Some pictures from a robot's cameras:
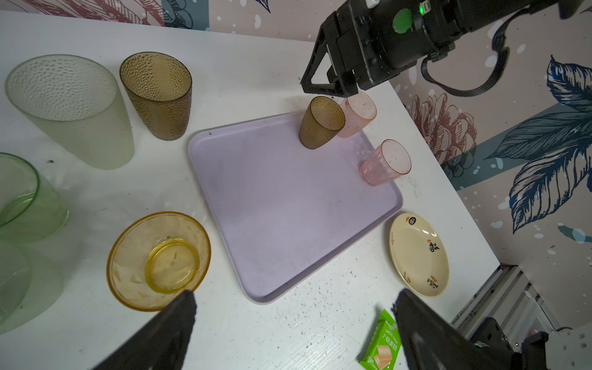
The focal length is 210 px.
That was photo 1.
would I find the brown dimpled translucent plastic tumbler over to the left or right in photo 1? left
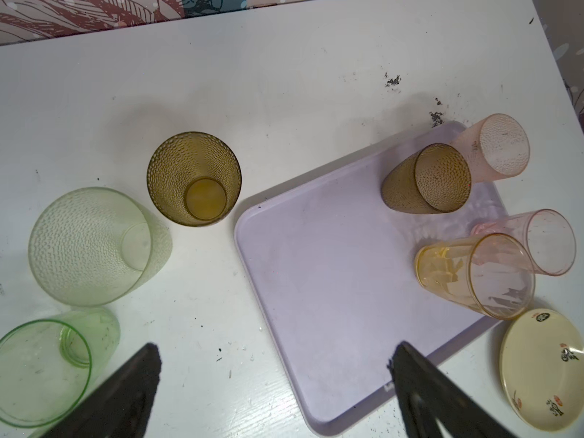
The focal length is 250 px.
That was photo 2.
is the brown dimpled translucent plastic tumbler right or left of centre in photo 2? right
